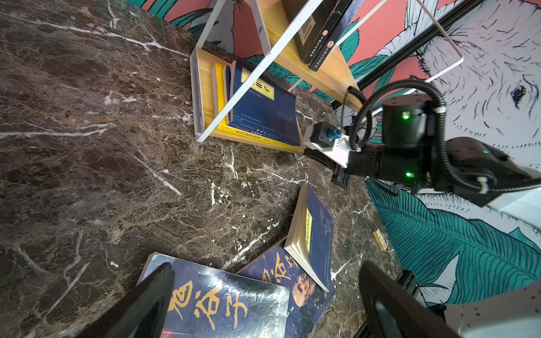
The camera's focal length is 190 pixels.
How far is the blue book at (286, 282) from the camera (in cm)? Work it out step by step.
Actual size: about 16.0 cm
Edges: (264, 252), (316, 322)
Size in pixels = sqrt((316 - 264)^2 + (322 - 252)^2) = 87 px
Depth = focal length * actual size / size in pixels = 190 * 16.0 / 87 = 34.9 cm
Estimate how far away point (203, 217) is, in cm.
30.4
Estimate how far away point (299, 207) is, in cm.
42.9
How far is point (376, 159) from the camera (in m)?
0.316
